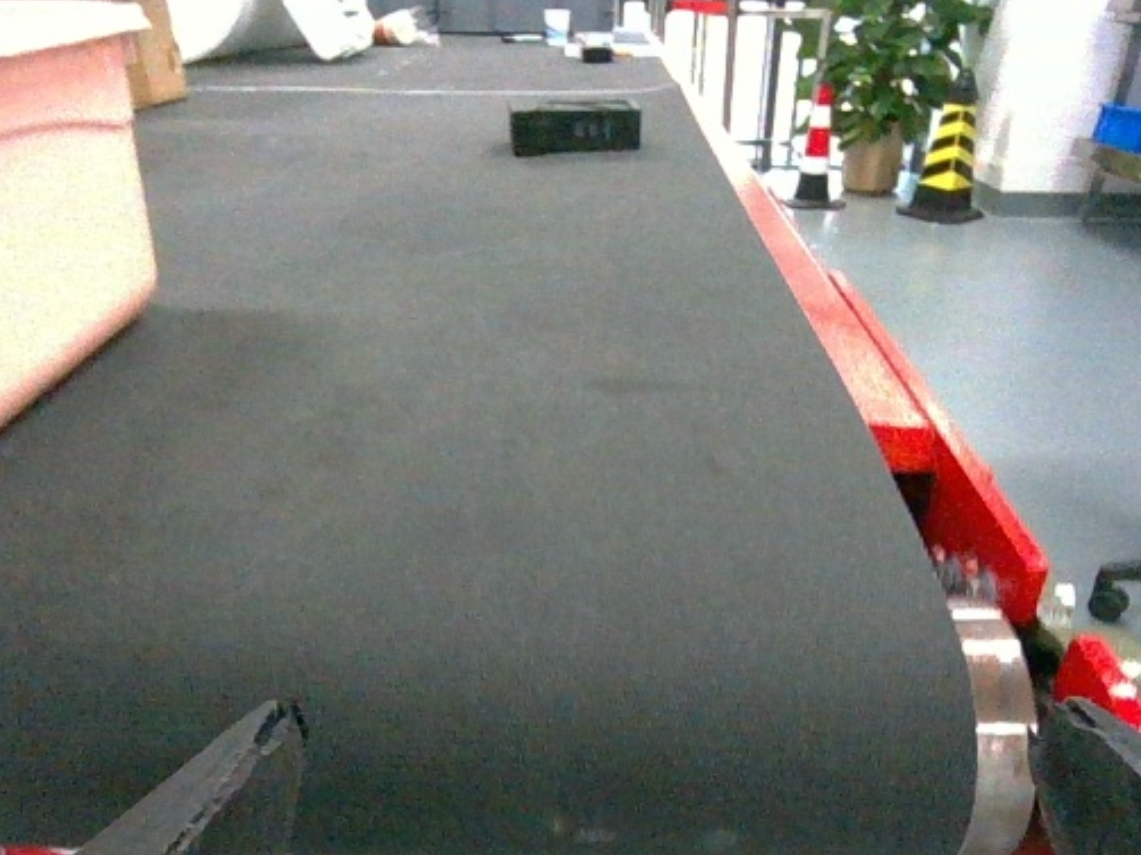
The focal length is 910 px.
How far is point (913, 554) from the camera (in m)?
0.309
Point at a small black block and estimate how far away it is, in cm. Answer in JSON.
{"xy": [577, 123], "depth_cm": 95.1}
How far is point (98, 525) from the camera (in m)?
0.320
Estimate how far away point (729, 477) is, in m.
0.352
